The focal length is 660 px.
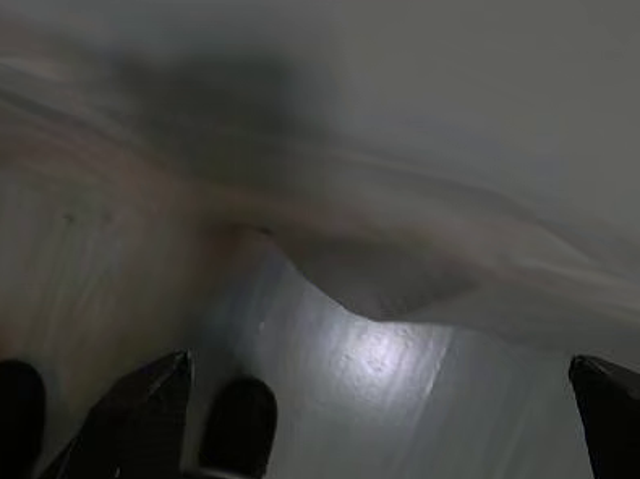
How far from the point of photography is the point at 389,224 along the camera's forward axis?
0.228 meters

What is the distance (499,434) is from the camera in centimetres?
64.9

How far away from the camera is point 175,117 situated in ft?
0.748

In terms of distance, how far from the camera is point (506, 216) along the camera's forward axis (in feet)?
0.704

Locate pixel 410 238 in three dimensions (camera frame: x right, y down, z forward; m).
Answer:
(0.032, 0.000, 0.232)

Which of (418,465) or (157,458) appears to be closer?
(157,458)

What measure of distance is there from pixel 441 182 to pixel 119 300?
47.3 centimetres

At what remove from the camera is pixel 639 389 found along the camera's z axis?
0.087m

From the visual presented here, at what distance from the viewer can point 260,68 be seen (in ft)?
0.720

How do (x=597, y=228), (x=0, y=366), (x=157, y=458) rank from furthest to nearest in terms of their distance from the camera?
(x=0, y=366), (x=597, y=228), (x=157, y=458)

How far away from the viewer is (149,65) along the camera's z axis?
0.732 ft

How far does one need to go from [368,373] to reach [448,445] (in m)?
0.111

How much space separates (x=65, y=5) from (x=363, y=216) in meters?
0.120

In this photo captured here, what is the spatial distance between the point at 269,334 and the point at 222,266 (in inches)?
3.14

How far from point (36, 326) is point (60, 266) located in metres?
0.062

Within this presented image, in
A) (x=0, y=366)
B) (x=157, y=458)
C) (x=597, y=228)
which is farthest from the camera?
(x=0, y=366)

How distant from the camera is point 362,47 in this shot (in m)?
0.217

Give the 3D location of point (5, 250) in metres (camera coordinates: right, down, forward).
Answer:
(-0.295, 0.011, 0.620)

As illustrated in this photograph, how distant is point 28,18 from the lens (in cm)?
22.4

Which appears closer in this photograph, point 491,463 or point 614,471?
point 614,471

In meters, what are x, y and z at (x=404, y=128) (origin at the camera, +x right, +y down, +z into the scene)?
(0.027, -0.036, 0.216)

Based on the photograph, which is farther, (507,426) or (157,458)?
(507,426)

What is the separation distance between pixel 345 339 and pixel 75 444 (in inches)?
22.29
